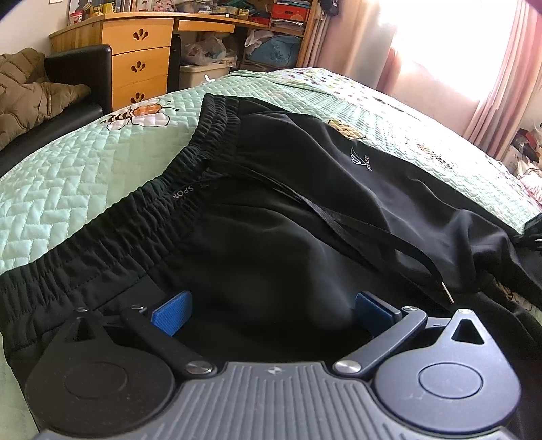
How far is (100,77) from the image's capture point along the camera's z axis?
0.560 meters

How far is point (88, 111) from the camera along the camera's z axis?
58.9 centimetres

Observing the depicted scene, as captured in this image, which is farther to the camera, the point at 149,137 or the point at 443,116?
the point at 443,116

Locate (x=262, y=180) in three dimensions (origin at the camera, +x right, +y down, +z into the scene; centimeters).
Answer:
(-0.9, -4.2, 19.3)

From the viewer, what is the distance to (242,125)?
0.251 meters

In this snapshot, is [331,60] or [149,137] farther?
[331,60]

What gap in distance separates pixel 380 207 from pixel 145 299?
0.628ft

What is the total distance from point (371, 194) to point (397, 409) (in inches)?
7.69

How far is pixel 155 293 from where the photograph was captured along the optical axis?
12.2cm

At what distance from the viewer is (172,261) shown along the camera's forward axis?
0.138 m

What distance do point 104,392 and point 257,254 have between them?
11.4 cm

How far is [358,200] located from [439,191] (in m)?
0.210

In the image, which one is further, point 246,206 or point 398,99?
point 398,99

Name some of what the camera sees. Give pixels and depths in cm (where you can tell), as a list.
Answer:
- mint quilted bedspread [85, 176]: 18.3 cm
- brown jacket [34, 95]
- loose drawstring [379, 235]: 18.4 cm
- black seat [78, 68]
- elastic waistband [152, 203]: 14.4 cm

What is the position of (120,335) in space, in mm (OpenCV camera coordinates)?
(-57, 38, 77)

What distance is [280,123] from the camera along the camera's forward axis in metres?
0.248

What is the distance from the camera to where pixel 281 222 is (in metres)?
0.162

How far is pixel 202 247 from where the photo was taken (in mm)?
148
